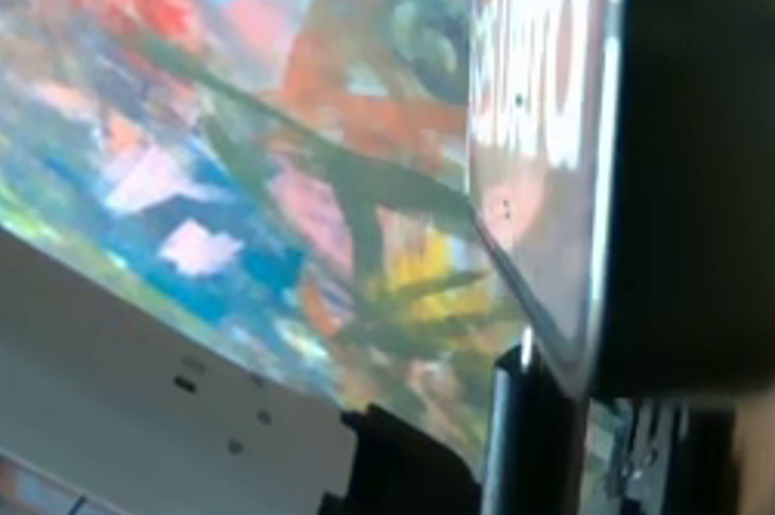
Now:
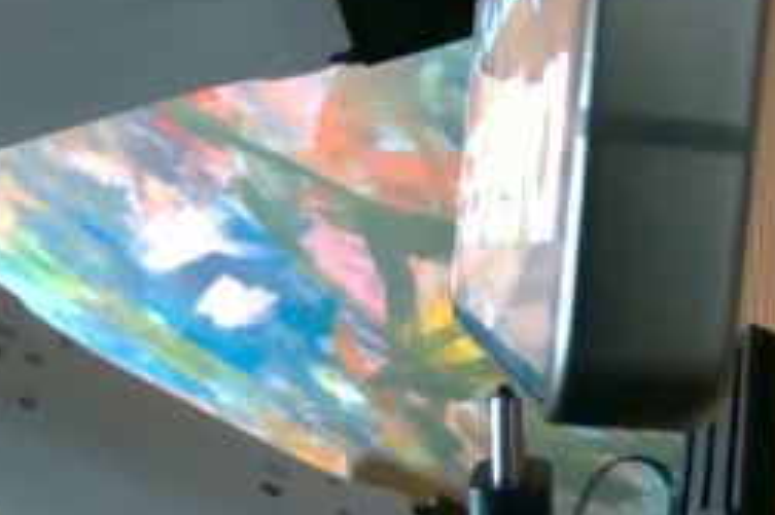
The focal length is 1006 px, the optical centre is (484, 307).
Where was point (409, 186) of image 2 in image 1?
[379, 133]
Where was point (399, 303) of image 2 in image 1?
[366, 257]
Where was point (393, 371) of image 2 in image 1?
[358, 327]
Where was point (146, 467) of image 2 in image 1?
[54, 346]
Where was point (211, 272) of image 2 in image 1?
[175, 216]
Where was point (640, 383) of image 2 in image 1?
on the gripper
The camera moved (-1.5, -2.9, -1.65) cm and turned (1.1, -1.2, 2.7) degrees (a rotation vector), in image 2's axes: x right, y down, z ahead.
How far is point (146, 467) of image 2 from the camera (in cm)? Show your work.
In image 1: (54, 346)
Lens distortion: small
Corrected for the turn = (54, 346) rotated by (-1.1, 1.2, -2.7) degrees = (81, 385)
Shift in y = 385 - 467 = -82 px
Pixels from centre = 385 - 307 = 78 px
Depth = (focal length * move down - pixels from centre * move ahead) / shift = (1006 * (-2.9) - 78 * (-1.65)) / (-82) = (-2917.4 - (-128.7)) / (-82) = -2788.7 / (-82) = 34.0 cm
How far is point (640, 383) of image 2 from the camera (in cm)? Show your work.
In image 1: it moves with the camera, so can't triangulate
Estimated depth: about 4.8 cm
